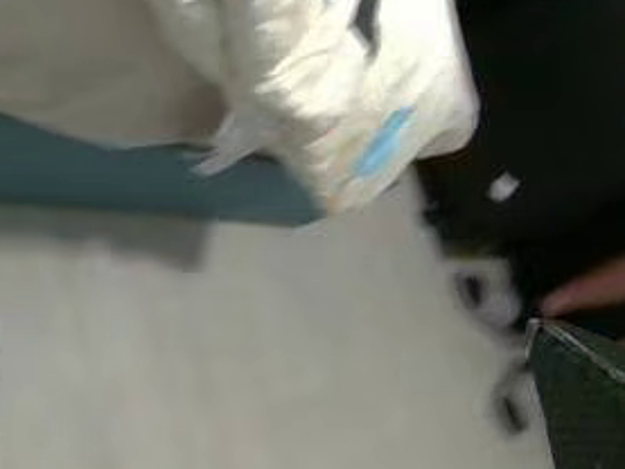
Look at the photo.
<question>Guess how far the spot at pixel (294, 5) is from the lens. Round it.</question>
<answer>Roughly 71 cm.</answer>
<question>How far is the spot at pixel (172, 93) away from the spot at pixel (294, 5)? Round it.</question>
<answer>Roughly 17 cm.</answer>
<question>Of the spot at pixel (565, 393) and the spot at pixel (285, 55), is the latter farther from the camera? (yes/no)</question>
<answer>Yes.</answer>
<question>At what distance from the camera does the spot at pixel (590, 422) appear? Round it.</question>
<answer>Roughly 10 cm.</answer>
